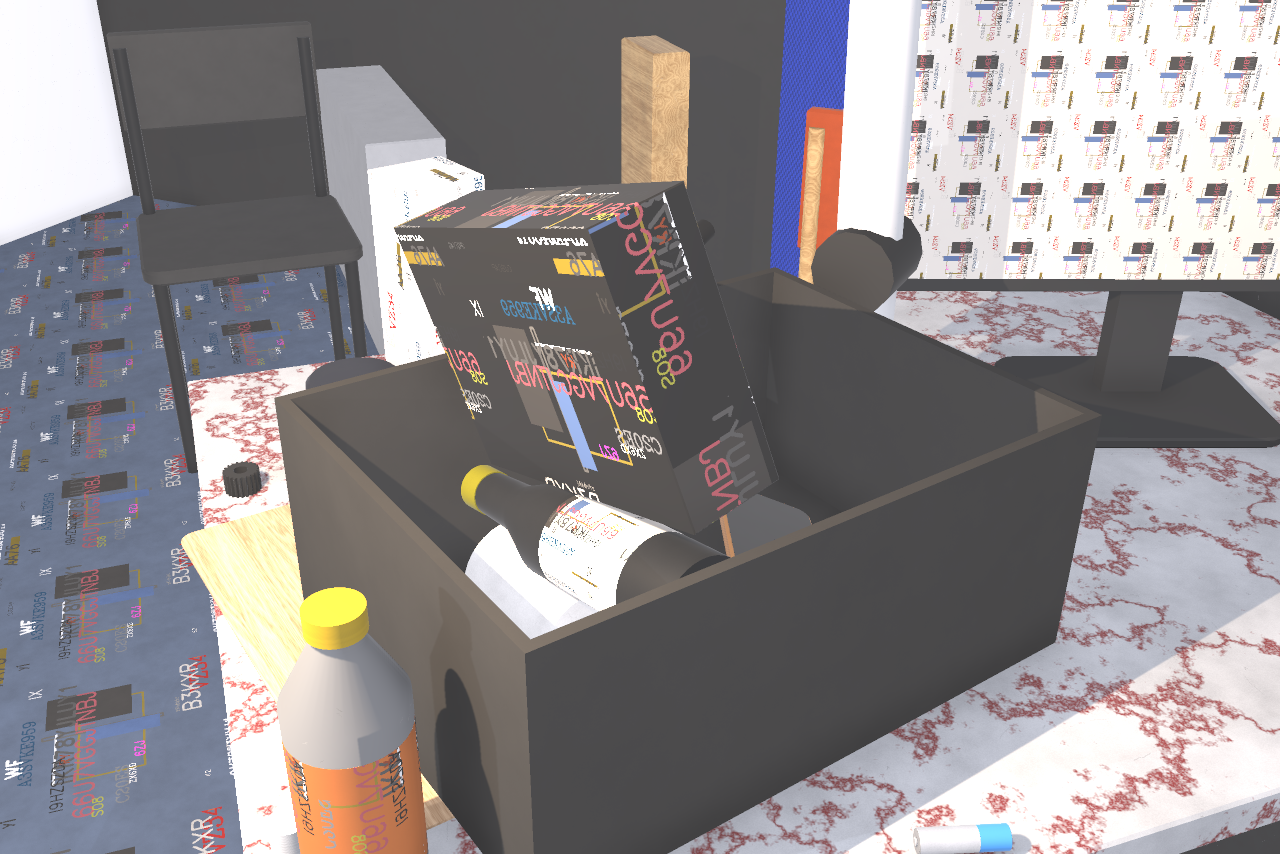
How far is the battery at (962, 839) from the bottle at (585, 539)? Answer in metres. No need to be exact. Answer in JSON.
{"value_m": 0.26}
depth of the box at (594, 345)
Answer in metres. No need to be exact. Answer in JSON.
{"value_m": 0.62}
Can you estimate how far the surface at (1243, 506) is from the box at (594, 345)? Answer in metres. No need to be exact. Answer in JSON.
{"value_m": 0.63}
